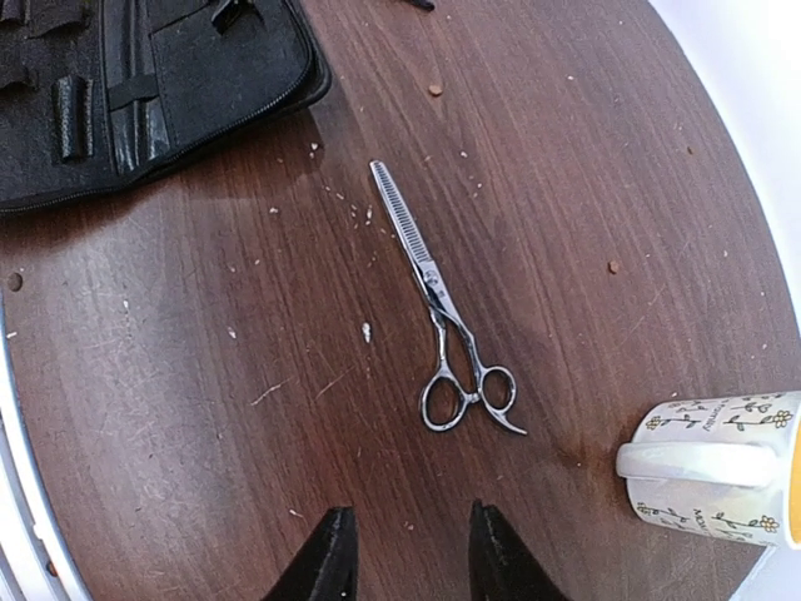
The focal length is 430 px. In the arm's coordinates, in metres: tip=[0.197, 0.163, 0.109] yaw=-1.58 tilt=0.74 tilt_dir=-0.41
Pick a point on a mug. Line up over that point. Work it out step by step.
Mug: at (710, 468)
Where the gripper would land: (340, 467)
Error right in the picture ≈ 0.141 m
Error up in the picture ≈ -0.009 m
Picture right, in the arm's axes = (cos(yaw), sin(yaw)) = (cos(-1.58), sin(-1.58)) = (-0.009, -1.000)
Picture up, in the arm's axes = (-sin(yaw), cos(yaw)) = (1.000, -0.009)
Move = error right × picture right + error up × picture up = 0.141 × (-0.009, -1.000) + (-0.009) × (1.000, -0.009) = (-0.010, -0.141) m
Target = tip + move = (0.197, 0.163) + (-0.010, -0.141) = (0.187, 0.022) m
Length of the move = √((-0.010)² + (-0.141)²) = 0.141 m
Lined up already (within 0.02 m)? 0.141 ≥ 0.02, so no
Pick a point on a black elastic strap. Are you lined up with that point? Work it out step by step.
Black elastic strap: at (143, 87)
Where the gripper would land: (340, 467)
Error right in the picture ≈ -0.122 m
Error up in the picture ≈ 0.189 m
Picture right, in the arm's axes = (cos(yaw), sin(yaw)) = (cos(-1.58), sin(-1.58)) = (-0.009, -1.000)
Picture up, in the arm's axes = (-sin(yaw), cos(yaw)) = (1.000, -0.009)
Move = error right × picture right + error up × picture up = -0.122 × (-0.009, -1.000) + 0.189 × (1.000, -0.009) = (0.190, 0.120) m
Target = tip + move = (0.197, 0.163) + (0.190, 0.120) = (0.387, 0.283) m
Length of the move = √(0.190² + 0.120²) = 0.225 m
Lined up (within 0.02 m)? 0.225 ≥ 0.02, so no
